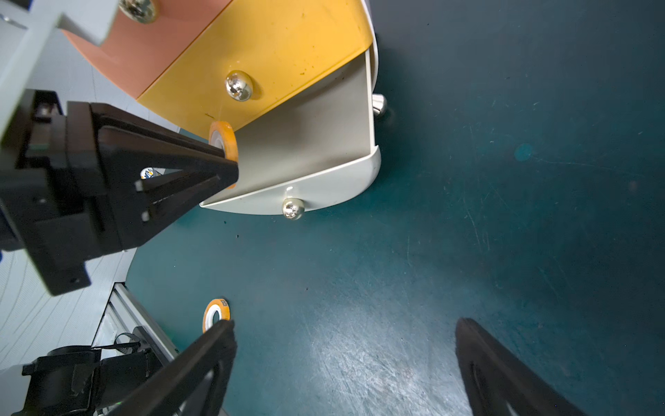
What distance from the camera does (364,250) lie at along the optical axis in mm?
251

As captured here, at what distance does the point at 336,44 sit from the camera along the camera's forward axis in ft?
0.61

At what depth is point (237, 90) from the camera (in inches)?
7.85

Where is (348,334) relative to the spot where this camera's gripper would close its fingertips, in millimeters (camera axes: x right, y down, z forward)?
(8, 71, 141)

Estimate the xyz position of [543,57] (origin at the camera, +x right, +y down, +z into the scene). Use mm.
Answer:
(188, -125, 210)

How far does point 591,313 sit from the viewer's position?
154 mm

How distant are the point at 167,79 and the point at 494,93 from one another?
301 millimetres

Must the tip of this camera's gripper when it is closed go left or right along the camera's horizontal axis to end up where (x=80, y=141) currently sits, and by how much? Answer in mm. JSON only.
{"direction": "left", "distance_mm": 121}

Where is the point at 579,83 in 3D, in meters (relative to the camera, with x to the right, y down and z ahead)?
(0.201, -0.093, 0.191)

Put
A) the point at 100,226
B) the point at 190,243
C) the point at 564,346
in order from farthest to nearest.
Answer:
1. the point at 190,243
2. the point at 564,346
3. the point at 100,226

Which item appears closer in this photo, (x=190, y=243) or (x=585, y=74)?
(x=585, y=74)

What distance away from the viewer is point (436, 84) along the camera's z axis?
26.0 cm

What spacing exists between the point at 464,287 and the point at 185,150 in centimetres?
22.8

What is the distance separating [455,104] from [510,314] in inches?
7.36

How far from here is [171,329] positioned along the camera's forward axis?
399 mm

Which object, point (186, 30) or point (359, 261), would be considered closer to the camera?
point (186, 30)

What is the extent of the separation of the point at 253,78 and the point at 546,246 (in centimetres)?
26.9

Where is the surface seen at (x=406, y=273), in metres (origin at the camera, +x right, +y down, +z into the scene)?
(0.067, 0.061, 0.222)

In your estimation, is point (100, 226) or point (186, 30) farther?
point (186, 30)

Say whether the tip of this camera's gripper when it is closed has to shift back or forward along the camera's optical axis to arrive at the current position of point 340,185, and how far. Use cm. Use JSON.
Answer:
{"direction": "forward", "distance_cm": 11.4}

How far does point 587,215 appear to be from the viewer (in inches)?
6.60

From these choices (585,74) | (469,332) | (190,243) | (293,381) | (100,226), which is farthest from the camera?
(190,243)

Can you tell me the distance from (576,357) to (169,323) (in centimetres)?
52.4

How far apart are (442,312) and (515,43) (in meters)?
0.25

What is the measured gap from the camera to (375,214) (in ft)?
0.84

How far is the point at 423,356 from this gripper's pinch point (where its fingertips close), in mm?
141

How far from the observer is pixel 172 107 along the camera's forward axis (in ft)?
0.75
